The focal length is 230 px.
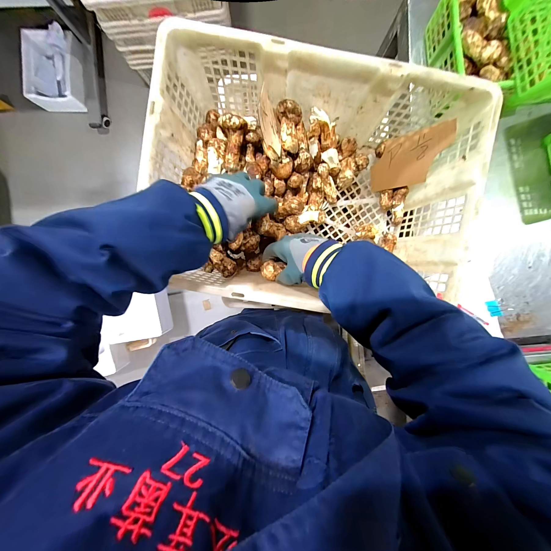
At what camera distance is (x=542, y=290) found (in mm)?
544

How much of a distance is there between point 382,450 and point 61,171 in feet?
6.438

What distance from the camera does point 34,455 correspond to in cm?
10.7

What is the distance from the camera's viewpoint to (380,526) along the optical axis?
103mm

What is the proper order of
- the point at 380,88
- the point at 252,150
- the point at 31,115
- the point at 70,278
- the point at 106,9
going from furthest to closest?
the point at 31,115, the point at 106,9, the point at 252,150, the point at 380,88, the point at 70,278

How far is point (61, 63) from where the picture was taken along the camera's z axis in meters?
1.129

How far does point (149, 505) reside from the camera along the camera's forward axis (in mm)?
97

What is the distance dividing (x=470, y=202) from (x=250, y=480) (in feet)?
1.399

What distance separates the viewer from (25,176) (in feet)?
4.335

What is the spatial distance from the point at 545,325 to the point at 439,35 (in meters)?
0.671

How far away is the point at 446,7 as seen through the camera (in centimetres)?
42.8

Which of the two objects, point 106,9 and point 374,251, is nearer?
point 374,251

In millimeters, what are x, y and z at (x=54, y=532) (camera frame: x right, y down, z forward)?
(-79, 91, 82)

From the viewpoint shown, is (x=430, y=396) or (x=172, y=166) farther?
(x=172, y=166)

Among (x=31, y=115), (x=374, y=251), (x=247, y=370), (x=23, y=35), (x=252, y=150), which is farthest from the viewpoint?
(x=31, y=115)

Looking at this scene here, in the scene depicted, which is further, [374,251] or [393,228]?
[393,228]

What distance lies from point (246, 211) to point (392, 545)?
0.990 ft

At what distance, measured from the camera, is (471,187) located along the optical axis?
1.105 ft

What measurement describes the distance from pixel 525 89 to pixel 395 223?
0.282 m

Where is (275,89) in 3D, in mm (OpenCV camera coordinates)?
(0, -302, 375)

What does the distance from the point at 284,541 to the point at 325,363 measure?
0.848 feet

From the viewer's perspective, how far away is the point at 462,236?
0.342m

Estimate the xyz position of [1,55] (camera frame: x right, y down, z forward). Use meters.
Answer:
(-1.459, -1.173, 1.232)
